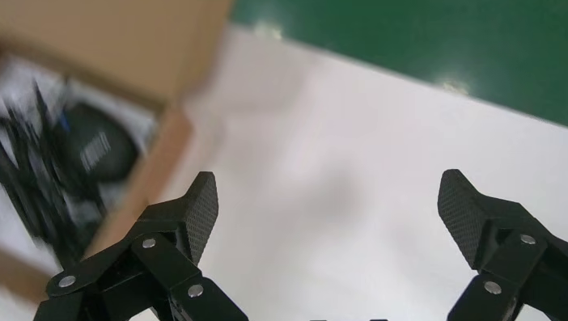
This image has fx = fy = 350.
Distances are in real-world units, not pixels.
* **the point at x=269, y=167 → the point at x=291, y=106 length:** 0.07 m
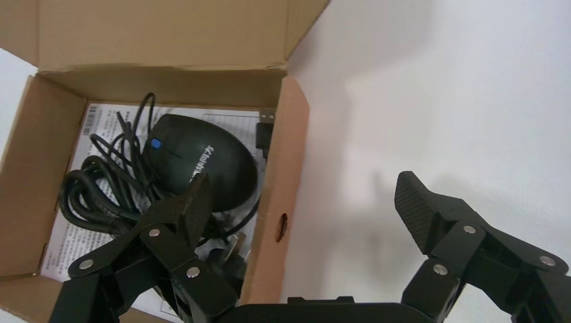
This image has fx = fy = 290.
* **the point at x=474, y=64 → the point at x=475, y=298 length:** 0.15 m
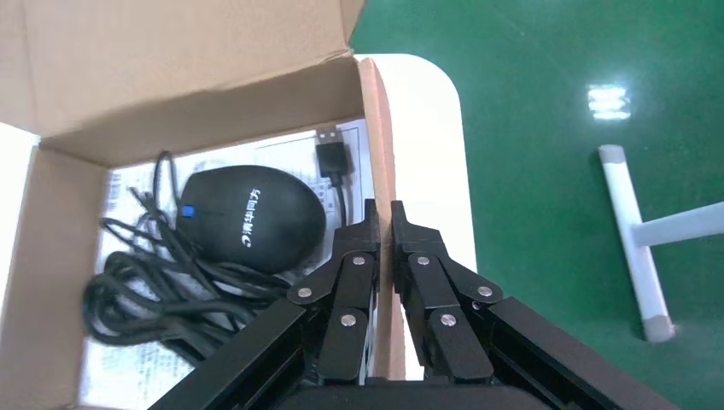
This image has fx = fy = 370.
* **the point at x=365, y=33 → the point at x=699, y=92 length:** 0.94 m
